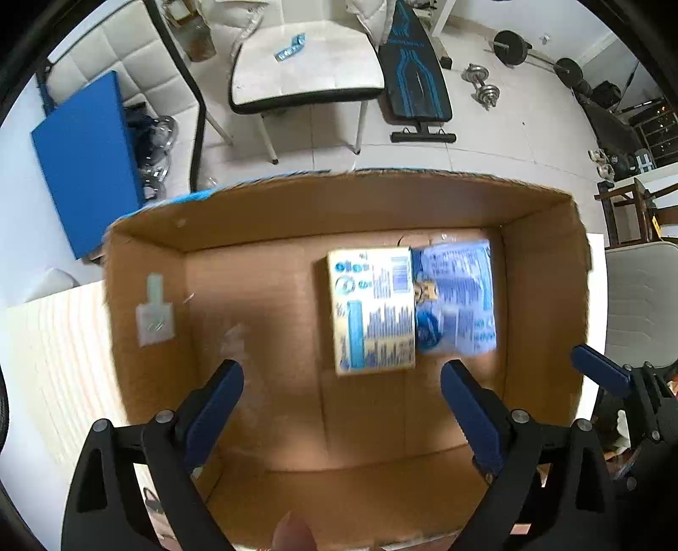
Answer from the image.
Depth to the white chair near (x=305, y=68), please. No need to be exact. 52 centimeters
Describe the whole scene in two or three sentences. An open cardboard box sits on a light surface with two packages inside it, and dark gripper fingers reach in from the bottom of the view. Behind it is a tiled floor with white padded chairs, a dark bench with blue markings, and some weights.
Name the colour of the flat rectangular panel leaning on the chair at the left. Blue
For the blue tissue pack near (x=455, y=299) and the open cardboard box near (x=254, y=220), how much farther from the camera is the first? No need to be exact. 3 centimeters
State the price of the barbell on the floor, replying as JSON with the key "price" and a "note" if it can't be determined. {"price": null, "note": "The price can't be told from the photo."}
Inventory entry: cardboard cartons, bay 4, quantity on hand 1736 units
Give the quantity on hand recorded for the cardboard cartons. 1736 units
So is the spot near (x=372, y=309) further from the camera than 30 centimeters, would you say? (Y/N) N
